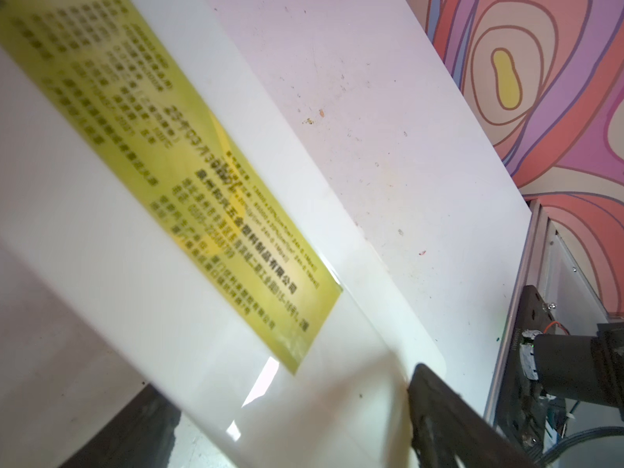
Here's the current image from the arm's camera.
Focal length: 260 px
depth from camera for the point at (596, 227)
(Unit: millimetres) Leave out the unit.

493

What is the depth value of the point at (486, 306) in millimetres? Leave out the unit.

330

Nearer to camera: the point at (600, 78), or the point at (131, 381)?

point at (131, 381)

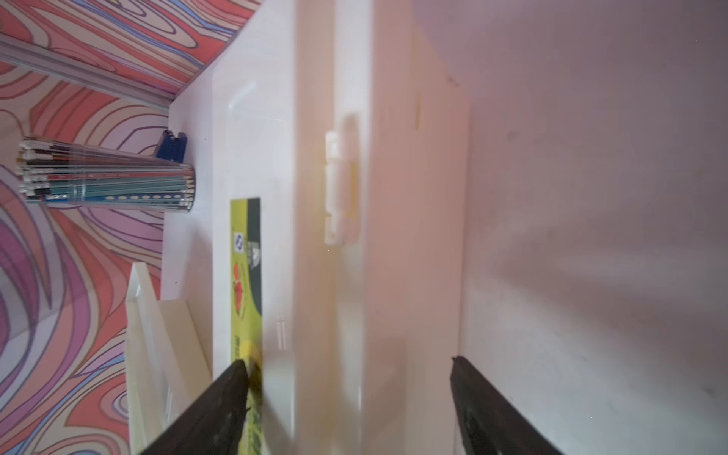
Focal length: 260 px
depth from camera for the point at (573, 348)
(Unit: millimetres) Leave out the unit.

111

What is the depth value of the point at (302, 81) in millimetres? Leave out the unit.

71

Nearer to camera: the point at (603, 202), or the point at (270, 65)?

point at (270, 65)

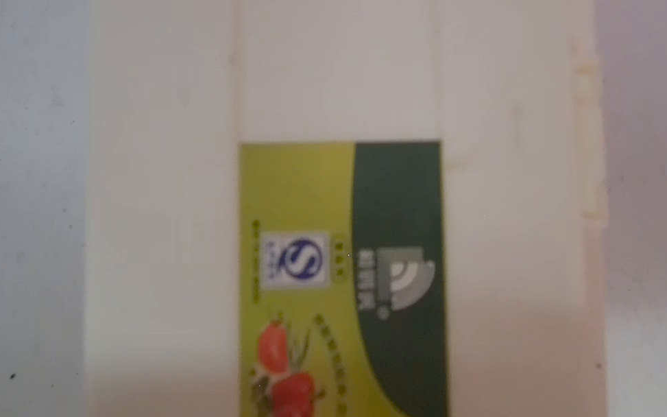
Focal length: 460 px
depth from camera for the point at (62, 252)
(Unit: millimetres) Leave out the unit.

191

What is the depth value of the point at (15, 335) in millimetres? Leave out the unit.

187

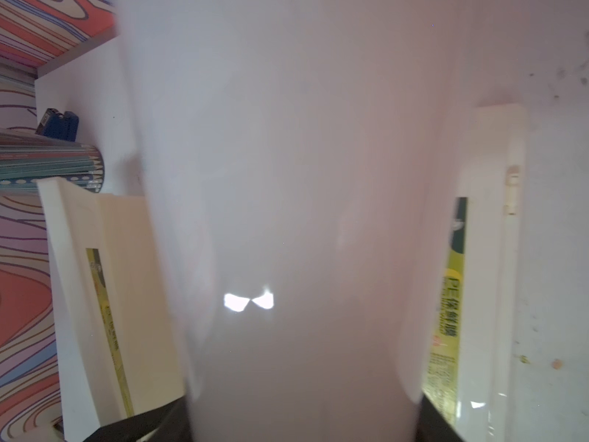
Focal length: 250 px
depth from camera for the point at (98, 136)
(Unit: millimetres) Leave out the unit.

441

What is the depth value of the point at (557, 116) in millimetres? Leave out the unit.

178

